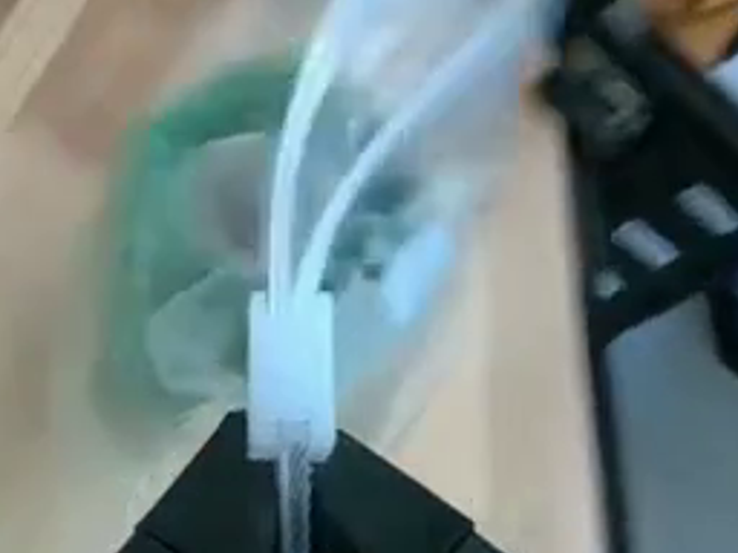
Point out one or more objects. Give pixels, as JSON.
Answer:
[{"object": "roll", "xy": [180, 223]}]

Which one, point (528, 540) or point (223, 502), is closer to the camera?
point (223, 502)

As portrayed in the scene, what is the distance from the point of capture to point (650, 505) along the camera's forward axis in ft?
6.29

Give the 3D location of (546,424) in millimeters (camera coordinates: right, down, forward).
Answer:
(58, 51, 337)

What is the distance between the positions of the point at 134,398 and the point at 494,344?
0.526 feet

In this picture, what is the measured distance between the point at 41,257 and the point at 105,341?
0.03 metres

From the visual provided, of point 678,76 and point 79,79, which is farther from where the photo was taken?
point 678,76

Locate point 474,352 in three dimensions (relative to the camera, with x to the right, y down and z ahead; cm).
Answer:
(3.3, 2.6, 32.9)

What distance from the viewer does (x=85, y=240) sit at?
22.9cm

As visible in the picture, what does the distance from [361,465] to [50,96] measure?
19.4cm

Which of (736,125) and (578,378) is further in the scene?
(736,125)

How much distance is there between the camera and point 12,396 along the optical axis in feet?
0.62

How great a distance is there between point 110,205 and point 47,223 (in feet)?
0.07

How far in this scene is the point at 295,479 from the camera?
86 mm

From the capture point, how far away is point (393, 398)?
28.4 centimetres

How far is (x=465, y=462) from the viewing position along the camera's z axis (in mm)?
292

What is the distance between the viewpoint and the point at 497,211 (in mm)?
401

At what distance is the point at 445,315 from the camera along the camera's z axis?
1.081 feet
